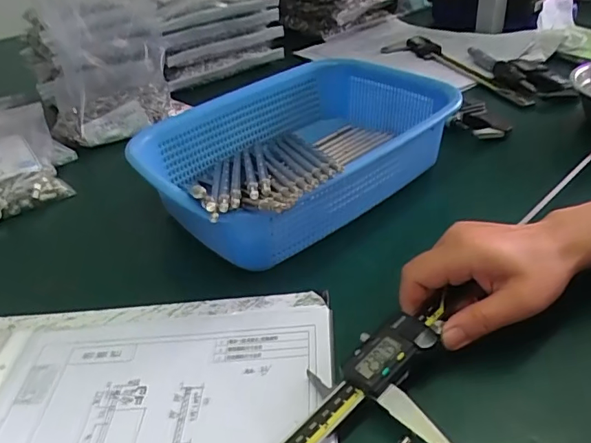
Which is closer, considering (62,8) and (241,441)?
(241,441)

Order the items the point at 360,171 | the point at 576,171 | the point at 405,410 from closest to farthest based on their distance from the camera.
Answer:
1. the point at 405,410
2. the point at 360,171
3. the point at 576,171

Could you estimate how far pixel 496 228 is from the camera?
331mm

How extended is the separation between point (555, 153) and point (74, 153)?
1.765ft

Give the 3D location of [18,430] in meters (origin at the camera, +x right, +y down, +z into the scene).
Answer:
(-0.168, 0.127, 0.305)

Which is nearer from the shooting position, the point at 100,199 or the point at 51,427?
the point at 51,427

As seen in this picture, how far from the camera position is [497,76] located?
2.039ft

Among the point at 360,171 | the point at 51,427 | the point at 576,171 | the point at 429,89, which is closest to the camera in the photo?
the point at 51,427

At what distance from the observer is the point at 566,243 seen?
1.048ft

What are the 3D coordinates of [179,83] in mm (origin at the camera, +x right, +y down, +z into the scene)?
(-162, -192, 696)

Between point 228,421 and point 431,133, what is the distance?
0.939ft

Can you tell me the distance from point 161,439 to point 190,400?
2.8cm

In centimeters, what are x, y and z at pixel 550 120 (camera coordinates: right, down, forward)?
(28.3, -11.2, 54.8)

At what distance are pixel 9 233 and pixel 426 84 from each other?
0.45 meters

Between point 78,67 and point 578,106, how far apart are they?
57.6cm

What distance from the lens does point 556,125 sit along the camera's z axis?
1.803 ft

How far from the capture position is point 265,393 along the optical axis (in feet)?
1.01

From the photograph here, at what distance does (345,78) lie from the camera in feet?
1.81

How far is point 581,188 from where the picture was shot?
0.43 m

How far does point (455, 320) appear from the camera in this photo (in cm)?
30.4

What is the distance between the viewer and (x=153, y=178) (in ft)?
1.32

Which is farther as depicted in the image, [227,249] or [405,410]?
[227,249]

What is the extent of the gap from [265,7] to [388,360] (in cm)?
53.3
